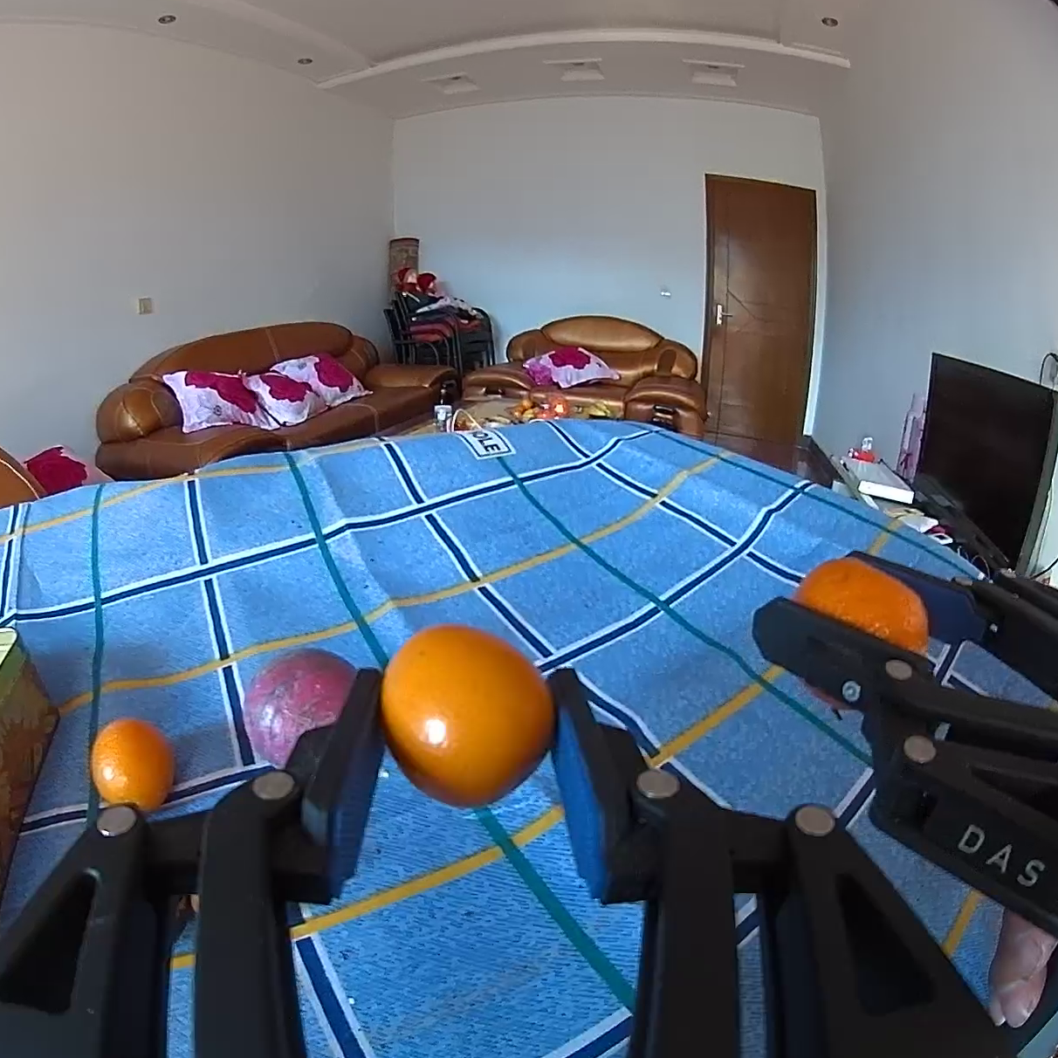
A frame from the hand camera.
What's the 3D distance the orange @ (463, 706) to the purple round fruit @ (298, 694)?
[1] 3 centimetres
[2] 6 centimetres
[3] 20 centimetres
[4] 11 centimetres
4

Where along the depth axis is the purple round fruit, counting from the camera?
[1] 26 centimetres
[2] 18 centimetres
2

Verify: width of the orange @ (463, 706) > 6.9 centimetres?
[1] No
[2] Yes
1

What's the camera's distance to the orange @ (463, 706)?
[1] 2 centimetres
[2] 4 centimetres
[3] 20 centimetres
[4] 9 centimetres
4

